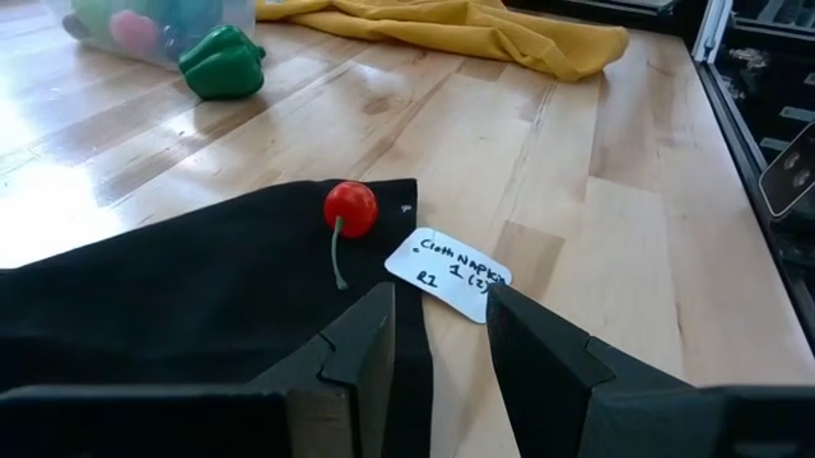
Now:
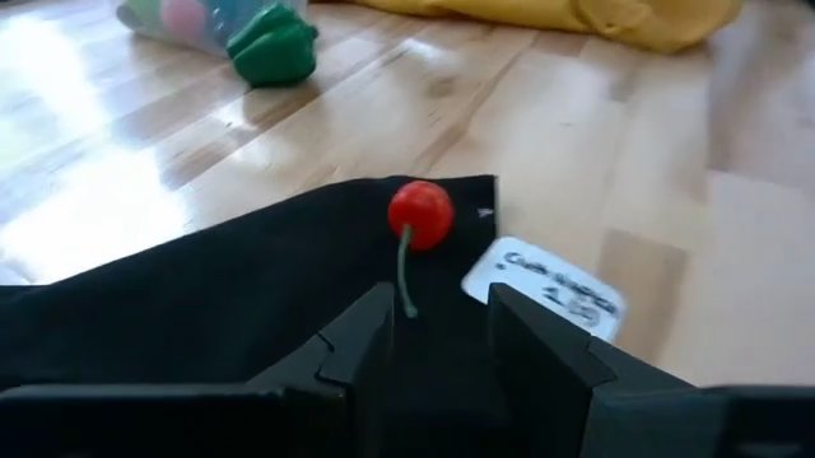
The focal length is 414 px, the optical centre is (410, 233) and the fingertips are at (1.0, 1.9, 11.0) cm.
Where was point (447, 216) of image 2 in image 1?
[373, 211]
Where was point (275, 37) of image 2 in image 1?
[225, 56]
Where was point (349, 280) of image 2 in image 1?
[290, 261]
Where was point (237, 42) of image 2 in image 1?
[188, 59]
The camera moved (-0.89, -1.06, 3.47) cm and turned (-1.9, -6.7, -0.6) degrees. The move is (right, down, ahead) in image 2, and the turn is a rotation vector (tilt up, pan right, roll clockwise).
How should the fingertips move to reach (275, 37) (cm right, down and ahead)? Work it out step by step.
In image 1: (225, 56)
Lens distortion: small
Corrected for the turn = (225, 56) rotated by (1.9, 6.7, 0.6) degrees = (280, 46)
Disparity in y = 46 - 37 = 9 px, too small to triangulate
Depth ≈ 24.7 cm
Right of the camera = (x - centre x) · depth / focal length = (275 - 410) · 24.7 / 414 = -8.1 cm
Down from the camera = (y - centre y) · depth / focal length = (37 - 233) · 24.7 / 414 = -11.7 cm
From the fingertips = (right, down, depth) - fingertips = (-8.1, -11.7, 24.7) - (1.0, 1.9, 11.0) = (-9.1, -13.6, 13.7) cm
Would the fingertips close on that exact spot? no
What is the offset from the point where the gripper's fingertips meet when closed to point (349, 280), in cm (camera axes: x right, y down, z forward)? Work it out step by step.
In image 1: (290, 261)
Lens distortion: small
Corrected for the turn = (290, 261) rotated by (1.9, 6.7, 0.6) degrees = (341, 246)
Disparity in y = 246 - 280 = -34 px
Pixels from centre = 246 - 233 = 13 px
Depth = (focal length · move down - pixels from centre · move ahead) / disparity = (414 · (-1.06) - 13 · 3.47) / (-34) = (-438.84 - 45.11) / (-34) = -483.95 / (-34) = 14.2 cm
Right of the camera = (x - centre x) · depth / focal length = (349 - 410) · 14.2 / 414 = -2.1 cm
Down from the camera = (y - centre y) · depth / focal length = (280 - 233) · 14.2 / 414 = 1.6 cm
From the fingertips = (right, down, depth) - fingertips = (-2.1, 1.6, 14.2) - (1.0, 1.9, 11.0) = (-3.1, -0.3, 3.2) cm
Would the fingertips close on that exact spot? no
